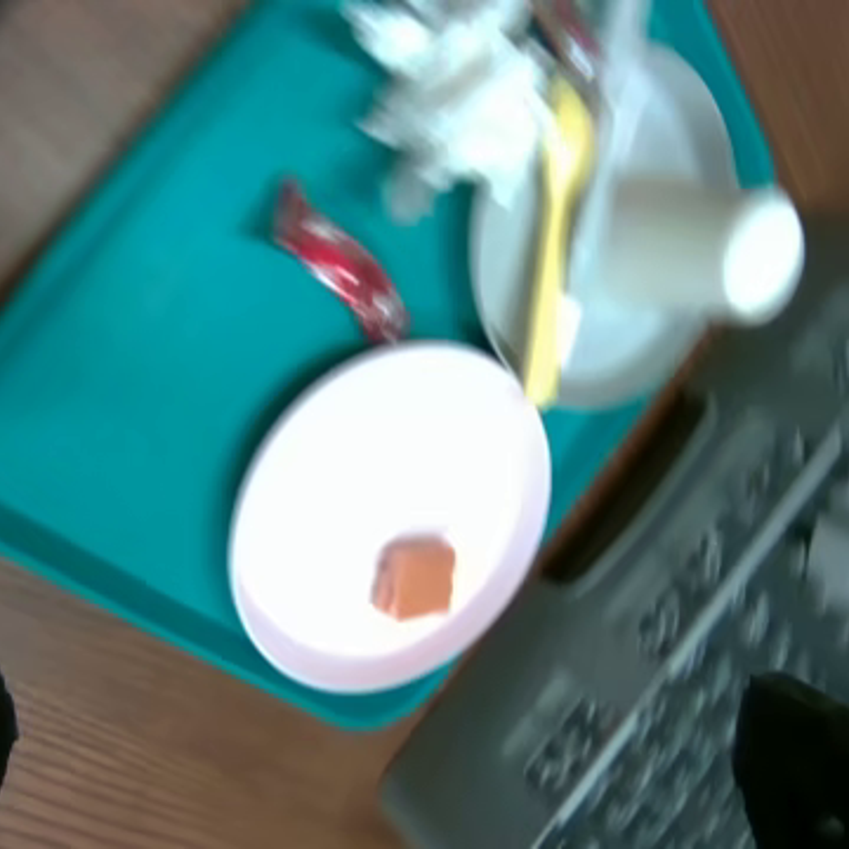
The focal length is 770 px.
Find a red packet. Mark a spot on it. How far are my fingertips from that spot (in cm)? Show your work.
Where the fingertips would meet: pixel (366, 698), depth ≈ 9.5 cm
Red packet: pixel (338, 260), depth ≈ 33.7 cm
Forward = object depth - fingertip depth = 33.7 - 9.5 = 24.2 cm
Right of the fingertips ≈ -1.5 cm
Down from the fingertips ≈ -10.7 cm
Total distance = √(forward² + right² + down²) = √(24.2² + (-1.5)² + (-10.7)²) = 26.5 cm
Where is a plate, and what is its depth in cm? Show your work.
Pixel: (406, 451)
Edge pixels: (267, 656), (512, 376)
Size in pixels = √((512 - 267)² + (656 - 376)²) = 372 px
Physical size ≈ 18.6 cm
Distance from the camera = focal length × physical size / size in pixels = 770 × 18.6 / 372 = 38.5 cm
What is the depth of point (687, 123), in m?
0.416
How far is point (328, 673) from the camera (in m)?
0.398
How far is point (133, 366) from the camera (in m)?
0.317
